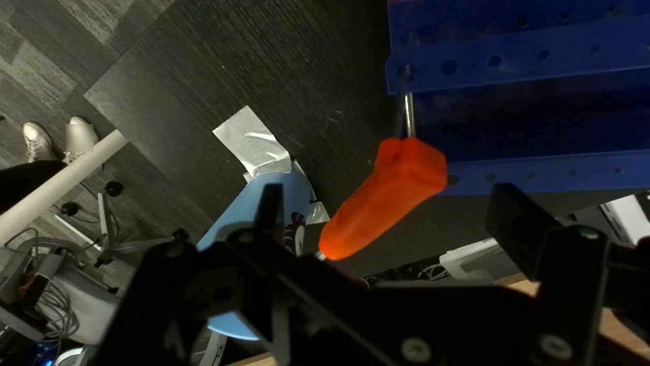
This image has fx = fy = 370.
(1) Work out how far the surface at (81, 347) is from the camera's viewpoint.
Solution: ~254.0 cm
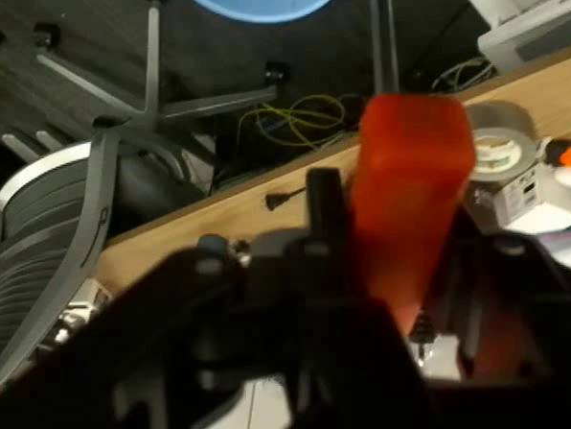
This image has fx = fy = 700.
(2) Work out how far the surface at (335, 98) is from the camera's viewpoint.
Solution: ~228.2 cm
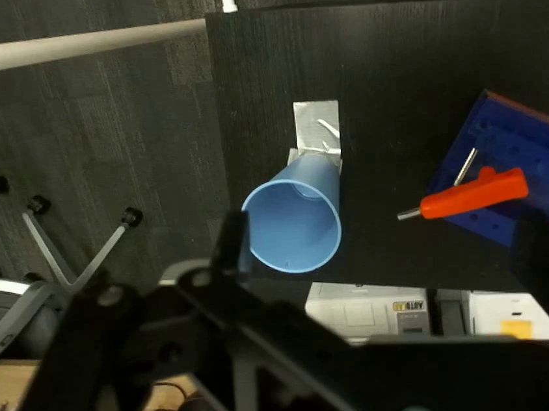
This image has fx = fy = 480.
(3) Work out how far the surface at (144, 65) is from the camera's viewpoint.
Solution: ~185.4 cm
